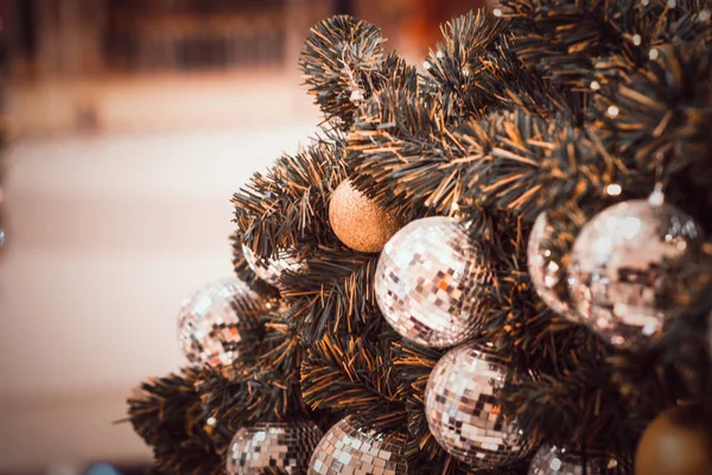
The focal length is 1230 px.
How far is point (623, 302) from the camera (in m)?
0.647
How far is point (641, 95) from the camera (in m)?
0.668
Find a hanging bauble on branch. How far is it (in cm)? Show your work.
Pixel: (636, 270)
Opposite edges: (592, 327), (681, 211)
Size in the image = √((681 − 592)² + (327 − 211)²) = 146 px
True size ≈ 7.6 cm
Distance from the camera = focal length × true size / size in the image = 1230 × 7.6 / 146 = 64.0 cm
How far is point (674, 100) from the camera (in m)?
0.658
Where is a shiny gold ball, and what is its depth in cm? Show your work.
Pixel: (360, 220)
Opposite edges: (331, 195), (387, 241)
Size in the image = √((387 − 331)² + (241 − 195)²) = 72 px
True size ≈ 4.8 cm
Distance from the camera = focal length × true size / size in the image = 1230 × 4.8 / 72 = 82.0 cm
